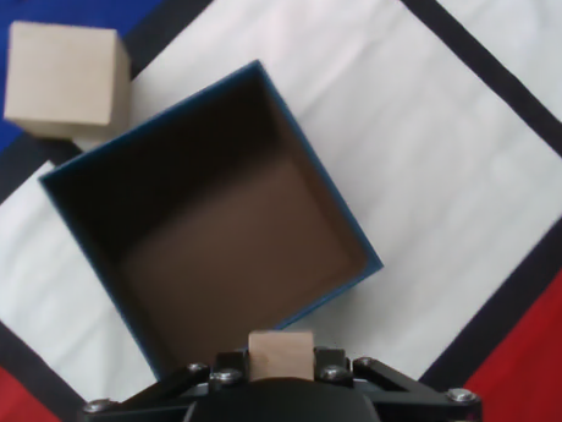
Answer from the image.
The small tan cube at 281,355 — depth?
14.6 centimeters
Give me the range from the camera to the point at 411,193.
40.9 centimeters
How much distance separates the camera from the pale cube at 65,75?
33.1 centimeters
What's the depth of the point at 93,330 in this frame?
37.9 centimeters
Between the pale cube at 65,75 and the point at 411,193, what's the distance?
24.8 centimeters
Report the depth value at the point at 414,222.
40.8 centimeters
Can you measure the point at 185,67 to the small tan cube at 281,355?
29.7 centimeters
